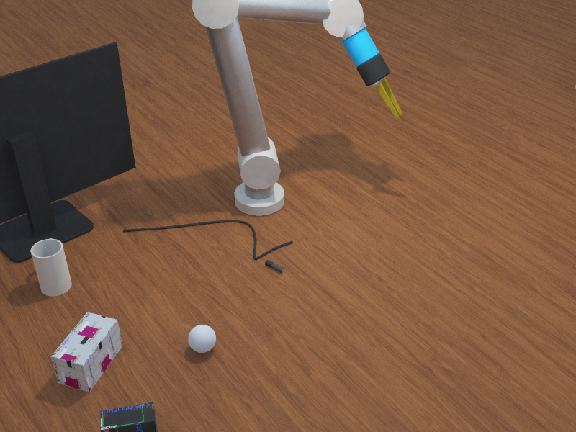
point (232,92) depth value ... 1.68 metres
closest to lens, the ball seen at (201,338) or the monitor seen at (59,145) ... the ball
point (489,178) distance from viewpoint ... 2.01 metres
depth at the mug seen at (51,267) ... 1.57 metres
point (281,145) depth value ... 2.15 metres
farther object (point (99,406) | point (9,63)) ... point (9,63)
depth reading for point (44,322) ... 1.54 metres
